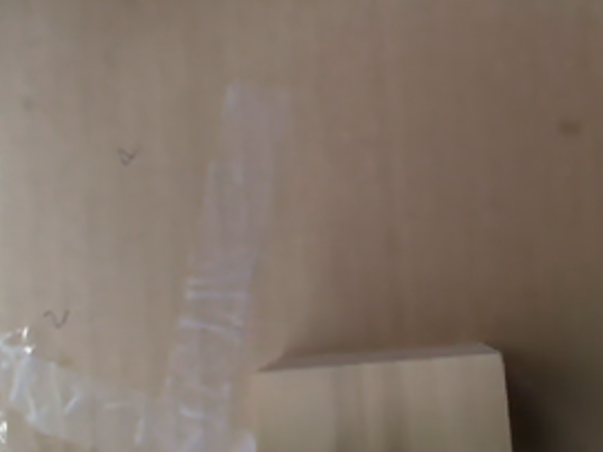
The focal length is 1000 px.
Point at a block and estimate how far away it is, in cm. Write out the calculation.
Position in the image: (381, 424)
Edge pixels: (256, 439), (509, 422)
Size in pixels = sqrt((509 - 256)**2 + (439 - 422)**2) = 254 px
Actual size ~ 5.0 cm
Depth = focal length * actual size / size in pixels = 1000 * 5.0 / 254 = 19.7 cm
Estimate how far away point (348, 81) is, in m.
0.294
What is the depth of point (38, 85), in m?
0.293
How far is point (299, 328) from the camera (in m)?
0.285
